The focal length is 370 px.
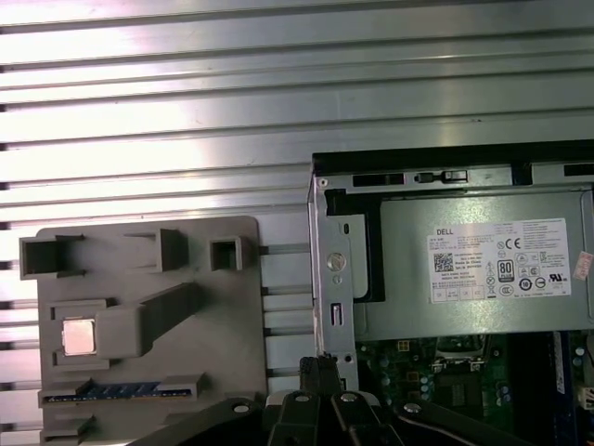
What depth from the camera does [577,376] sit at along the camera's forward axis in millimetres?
333

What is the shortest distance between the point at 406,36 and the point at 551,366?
33.9cm

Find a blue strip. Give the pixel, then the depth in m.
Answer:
(126, 389), 0.339 m

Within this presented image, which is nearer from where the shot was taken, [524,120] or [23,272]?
[23,272]

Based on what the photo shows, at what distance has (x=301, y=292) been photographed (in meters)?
0.360

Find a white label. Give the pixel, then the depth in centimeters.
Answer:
(497, 260), 20.1 centimeters

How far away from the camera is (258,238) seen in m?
0.360

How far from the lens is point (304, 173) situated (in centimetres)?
36.4

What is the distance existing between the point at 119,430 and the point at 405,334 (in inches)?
12.11

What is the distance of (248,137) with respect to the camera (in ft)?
1.200

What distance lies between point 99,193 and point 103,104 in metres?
0.091

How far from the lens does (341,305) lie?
188mm

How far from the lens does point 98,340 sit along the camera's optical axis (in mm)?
215

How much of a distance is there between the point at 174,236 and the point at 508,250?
0.275 metres

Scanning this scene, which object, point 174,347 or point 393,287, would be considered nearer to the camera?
point 393,287

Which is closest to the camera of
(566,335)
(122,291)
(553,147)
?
(553,147)

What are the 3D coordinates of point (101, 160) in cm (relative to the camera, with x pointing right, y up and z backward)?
(-19.7, 6.8, -36.7)

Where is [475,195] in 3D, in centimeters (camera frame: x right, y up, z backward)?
(9.8, 1.8, -20.1)

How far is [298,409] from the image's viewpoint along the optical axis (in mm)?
103
